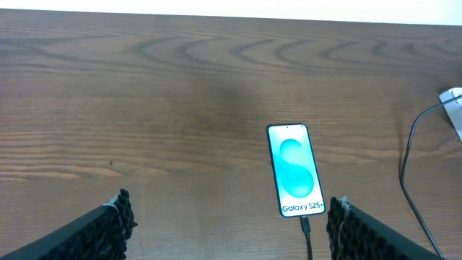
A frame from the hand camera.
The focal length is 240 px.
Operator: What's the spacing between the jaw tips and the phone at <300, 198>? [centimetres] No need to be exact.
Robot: The phone at <300, 198> is 31 cm away.
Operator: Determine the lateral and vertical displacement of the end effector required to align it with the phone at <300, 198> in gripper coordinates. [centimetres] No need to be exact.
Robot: Shift 11 cm right and 19 cm down.
